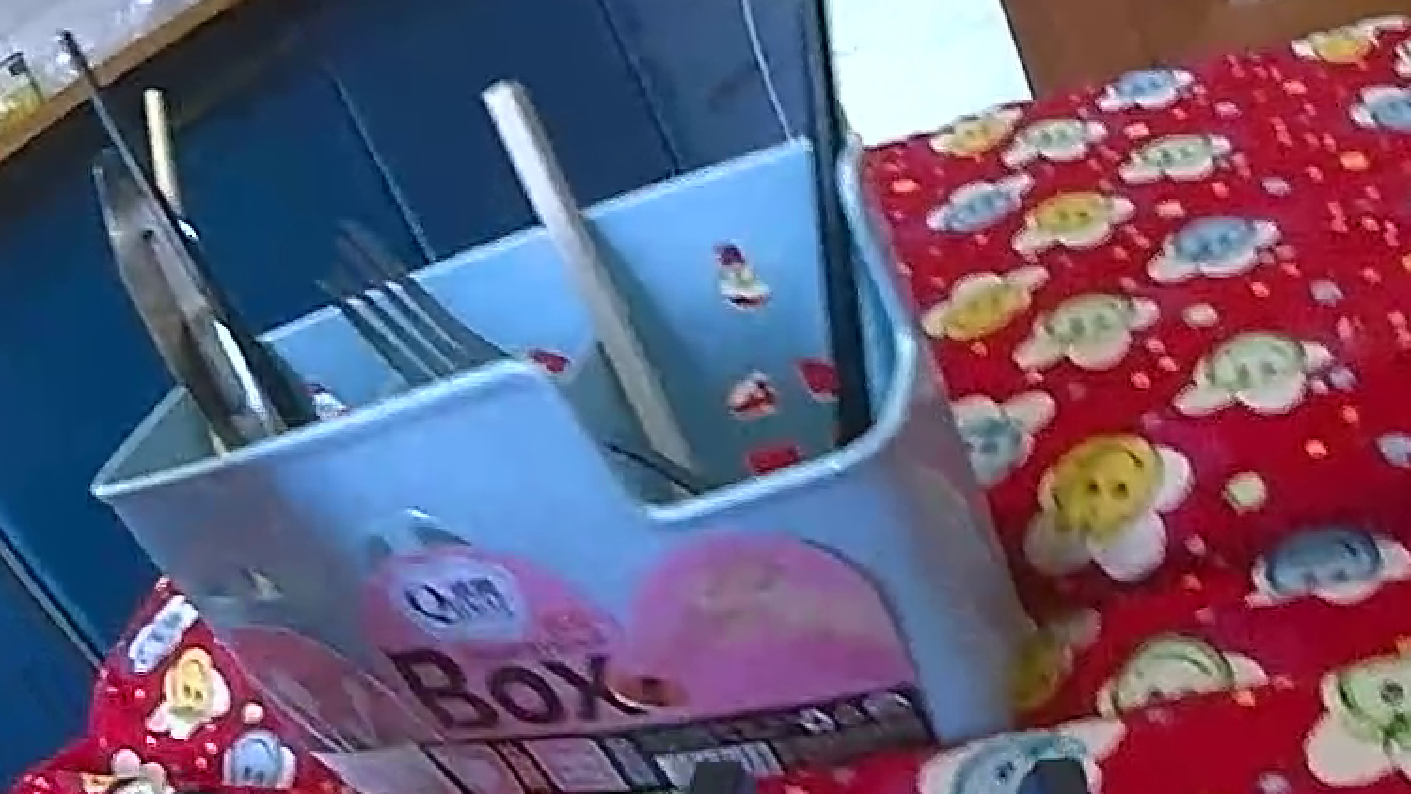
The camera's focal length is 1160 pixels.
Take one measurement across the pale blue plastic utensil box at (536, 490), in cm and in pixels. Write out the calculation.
True span ≈ 12.7 cm
Edge pixels: (454, 259), (643, 788)
Span in pixels = √((643 - 454)² + (788 - 259)²) = 562 px
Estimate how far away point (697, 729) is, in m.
0.236
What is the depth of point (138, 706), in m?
0.368
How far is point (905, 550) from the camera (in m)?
0.209
